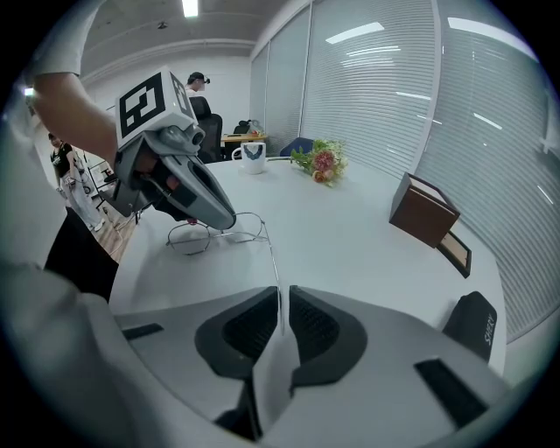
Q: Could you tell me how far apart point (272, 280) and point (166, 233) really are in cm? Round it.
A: 20 cm
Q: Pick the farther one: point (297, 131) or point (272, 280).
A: Point (297, 131)
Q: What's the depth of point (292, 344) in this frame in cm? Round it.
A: 10 cm
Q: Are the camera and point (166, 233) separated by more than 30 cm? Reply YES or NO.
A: NO
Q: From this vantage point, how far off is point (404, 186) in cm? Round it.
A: 24 cm
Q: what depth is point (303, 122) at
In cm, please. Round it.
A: 114 cm
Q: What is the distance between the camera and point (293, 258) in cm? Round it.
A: 17 cm
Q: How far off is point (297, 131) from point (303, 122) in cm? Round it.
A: 15 cm
